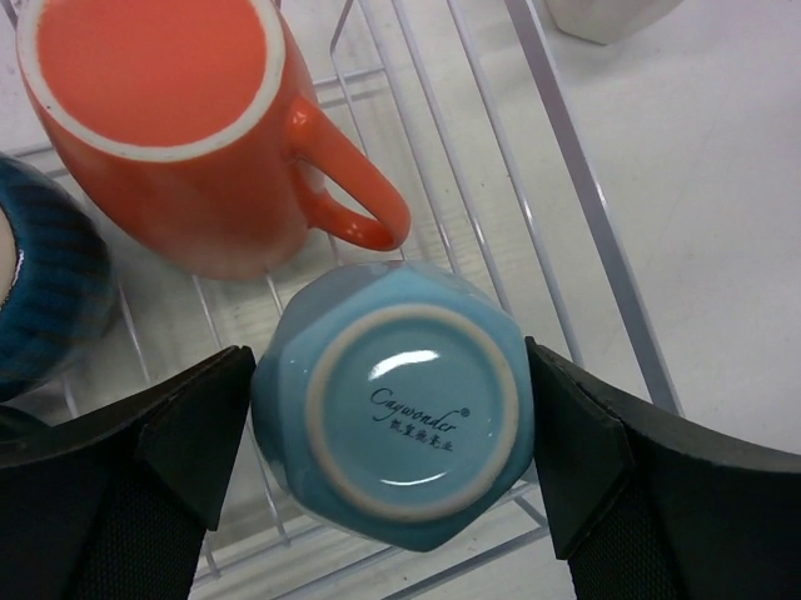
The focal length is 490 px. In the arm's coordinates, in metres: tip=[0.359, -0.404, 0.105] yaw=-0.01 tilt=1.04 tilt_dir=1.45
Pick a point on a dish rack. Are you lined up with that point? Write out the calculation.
Dish rack: at (407, 69)
Where the gripper would land if lowered vertically: (381, 384)
Error right in the image ~ 0.022 m
Error up in the image ~ 0.166 m
Image right, in the arm's axes = (cos(yaw), sin(yaw)) = (cos(-0.01), sin(-0.01)) = (1.000, -0.010)
Image up, in the arm's axes = (-sin(yaw), cos(yaw)) = (0.010, 1.000)
Move = error right * image right + error up * image up = 0.022 * (1.000, -0.010) + 0.166 * (0.010, 1.000) = (0.024, 0.166) m
Target = tip + move = (0.359, -0.404) + (0.024, 0.166) = (0.383, -0.238) m
Distance to move = sqrt(0.024**2 + 0.166**2) = 0.168 m
Lined up (within 0.02 m)? 0.168 >= 0.02, so no
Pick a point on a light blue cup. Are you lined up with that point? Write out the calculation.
Light blue cup: at (393, 399)
Where the gripper would land if lowered vertically: (381, 384)
Error right in the image ~ -0.003 m
Error up in the image ~ -0.004 m
Image right, in the arm's axes = (cos(yaw), sin(yaw)) = (cos(-0.01), sin(-0.01)) = (1.000, -0.010)
Image up, in the arm's axes = (-sin(yaw), cos(yaw)) = (0.010, 1.000)
Move = error right * image right + error up * image up = -0.003 * (1.000, -0.010) + (-0.004) * (0.010, 1.000) = (-0.003, -0.004) m
Target = tip + move = (0.359, -0.404) + (-0.003, -0.004) = (0.356, -0.408) m
Distance to move = sqrt((-0.003)**2 + (-0.004)**2) = 0.005 m
Lined up (within 0.02 m)? 0.005 < 0.02, so yes
